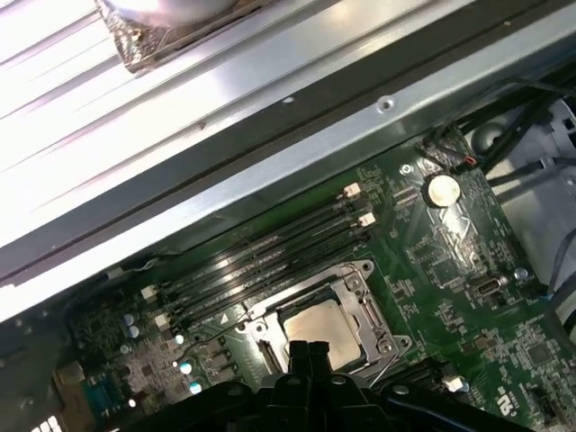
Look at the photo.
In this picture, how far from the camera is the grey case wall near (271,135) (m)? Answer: 0.093 metres
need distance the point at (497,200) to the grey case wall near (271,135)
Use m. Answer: 0.200 metres
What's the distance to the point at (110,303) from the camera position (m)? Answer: 0.250 metres
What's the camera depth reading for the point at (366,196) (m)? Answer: 0.239 metres
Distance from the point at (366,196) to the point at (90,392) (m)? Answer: 0.230 metres
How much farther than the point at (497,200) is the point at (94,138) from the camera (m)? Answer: 0.046 metres
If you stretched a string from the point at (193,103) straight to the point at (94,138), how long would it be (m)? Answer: 0.083 metres
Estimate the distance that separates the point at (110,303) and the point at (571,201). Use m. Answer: 0.327 metres
